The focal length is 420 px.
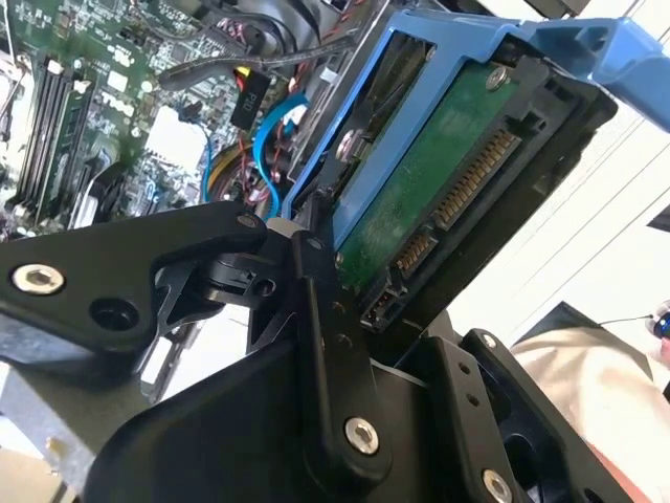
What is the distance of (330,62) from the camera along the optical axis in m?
0.25

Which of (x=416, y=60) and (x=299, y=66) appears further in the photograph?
(x=299, y=66)

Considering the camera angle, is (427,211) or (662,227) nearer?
(427,211)

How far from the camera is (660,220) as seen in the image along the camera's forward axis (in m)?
0.49

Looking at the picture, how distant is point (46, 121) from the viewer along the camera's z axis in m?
0.34

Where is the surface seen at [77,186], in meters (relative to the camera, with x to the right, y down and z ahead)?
(-0.232, -0.058, 0.372)

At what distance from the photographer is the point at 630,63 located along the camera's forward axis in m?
0.07

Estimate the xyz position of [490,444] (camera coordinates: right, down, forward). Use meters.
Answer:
(0.030, 0.037, 0.078)

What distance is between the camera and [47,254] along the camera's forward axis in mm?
70

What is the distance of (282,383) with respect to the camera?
0.08 metres

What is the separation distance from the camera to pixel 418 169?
0.11 m

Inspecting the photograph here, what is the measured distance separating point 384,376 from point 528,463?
0.04m

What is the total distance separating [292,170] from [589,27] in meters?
0.18

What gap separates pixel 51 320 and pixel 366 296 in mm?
72

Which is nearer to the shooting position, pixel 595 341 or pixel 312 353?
pixel 312 353

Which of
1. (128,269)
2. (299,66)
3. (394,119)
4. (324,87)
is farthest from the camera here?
(299,66)

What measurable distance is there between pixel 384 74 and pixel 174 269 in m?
0.12

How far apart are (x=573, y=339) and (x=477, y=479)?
0.76 m

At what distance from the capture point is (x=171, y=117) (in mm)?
346

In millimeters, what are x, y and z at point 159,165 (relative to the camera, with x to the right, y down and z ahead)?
(-155, -76, 369)

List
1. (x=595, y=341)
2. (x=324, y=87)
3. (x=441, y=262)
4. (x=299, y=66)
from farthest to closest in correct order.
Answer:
1. (x=595, y=341)
2. (x=299, y=66)
3. (x=324, y=87)
4. (x=441, y=262)

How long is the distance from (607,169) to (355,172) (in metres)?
0.35

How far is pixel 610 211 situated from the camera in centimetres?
41.9
